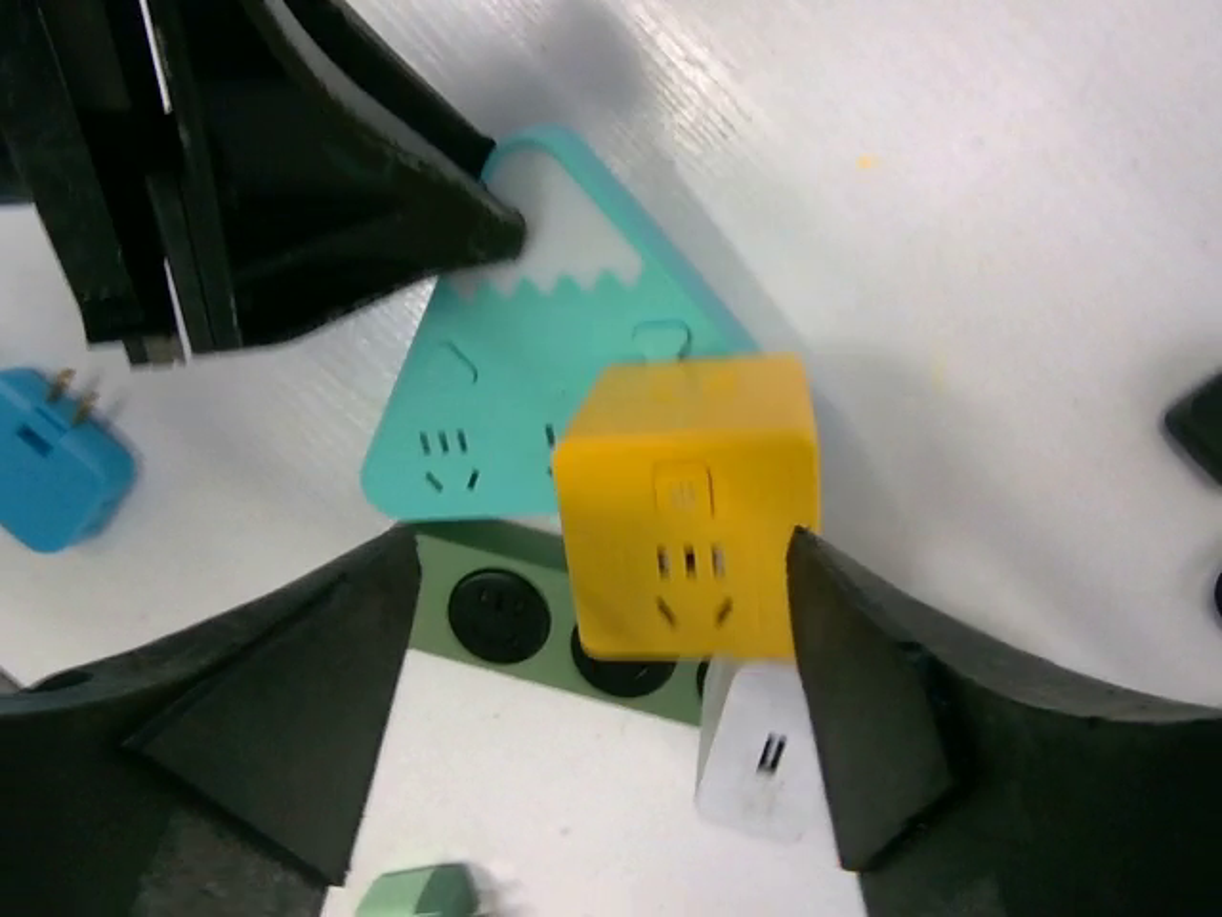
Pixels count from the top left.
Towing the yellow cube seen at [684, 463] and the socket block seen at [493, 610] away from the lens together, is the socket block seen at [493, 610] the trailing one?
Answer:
No
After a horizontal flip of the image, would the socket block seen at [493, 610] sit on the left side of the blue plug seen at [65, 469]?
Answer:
Yes
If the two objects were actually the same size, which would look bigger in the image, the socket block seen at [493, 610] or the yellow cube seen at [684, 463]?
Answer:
The yellow cube
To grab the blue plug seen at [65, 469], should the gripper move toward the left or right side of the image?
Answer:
Left
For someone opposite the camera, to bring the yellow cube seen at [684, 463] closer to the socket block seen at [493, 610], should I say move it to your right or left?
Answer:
Right
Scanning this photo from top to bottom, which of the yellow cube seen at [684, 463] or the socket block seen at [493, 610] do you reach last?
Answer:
The socket block
